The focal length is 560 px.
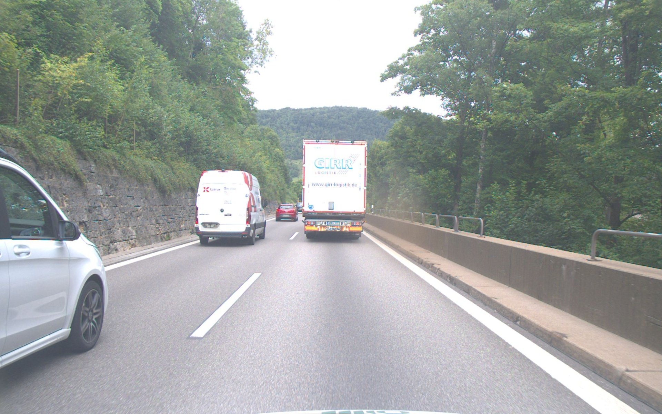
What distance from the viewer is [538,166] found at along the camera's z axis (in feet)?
108

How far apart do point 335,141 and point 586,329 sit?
15880 mm

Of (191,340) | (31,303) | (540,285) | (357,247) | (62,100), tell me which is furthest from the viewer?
(357,247)

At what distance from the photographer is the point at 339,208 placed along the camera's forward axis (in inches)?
848

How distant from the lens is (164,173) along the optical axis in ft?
73.6

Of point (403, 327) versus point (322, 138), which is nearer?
point (403, 327)

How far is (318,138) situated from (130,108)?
269 inches

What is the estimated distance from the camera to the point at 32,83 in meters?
13.8

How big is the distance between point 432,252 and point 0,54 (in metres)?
12.0

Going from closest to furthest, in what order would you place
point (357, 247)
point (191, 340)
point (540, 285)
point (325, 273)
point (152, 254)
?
1. point (191, 340)
2. point (540, 285)
3. point (325, 273)
4. point (152, 254)
5. point (357, 247)

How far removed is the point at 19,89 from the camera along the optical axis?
12842mm

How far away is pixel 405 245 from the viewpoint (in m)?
18.9

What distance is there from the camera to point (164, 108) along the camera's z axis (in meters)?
24.8

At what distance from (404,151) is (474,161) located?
1336cm

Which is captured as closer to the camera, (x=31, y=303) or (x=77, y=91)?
(x=31, y=303)

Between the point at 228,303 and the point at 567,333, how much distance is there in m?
4.75

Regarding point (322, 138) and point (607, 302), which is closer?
point (607, 302)

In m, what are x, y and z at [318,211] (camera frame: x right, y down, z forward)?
(-0.68, 0.29, 21.44)

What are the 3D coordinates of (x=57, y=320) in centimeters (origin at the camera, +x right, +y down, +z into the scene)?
(-244, 98, 488)

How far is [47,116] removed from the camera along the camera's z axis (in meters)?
14.6

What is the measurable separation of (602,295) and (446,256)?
339 inches

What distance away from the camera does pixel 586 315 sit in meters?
7.05

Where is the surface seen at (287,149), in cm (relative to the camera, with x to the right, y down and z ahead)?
(-189, -197, 2147)
